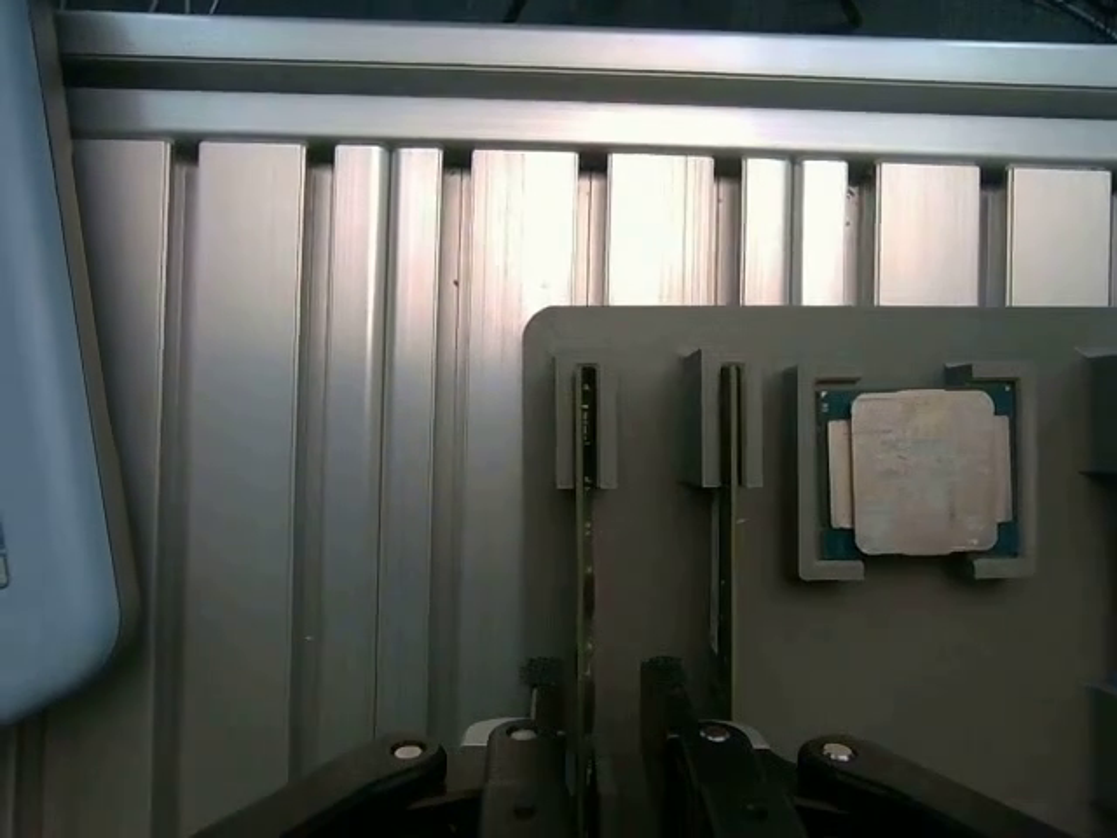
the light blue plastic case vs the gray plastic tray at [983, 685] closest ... light blue plastic case
